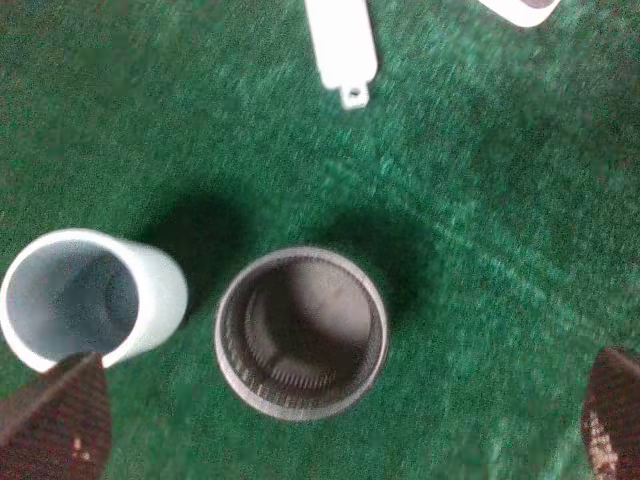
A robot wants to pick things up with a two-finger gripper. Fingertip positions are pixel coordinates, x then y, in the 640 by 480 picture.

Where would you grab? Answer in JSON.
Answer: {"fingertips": [[228, 274], [390, 287]]}

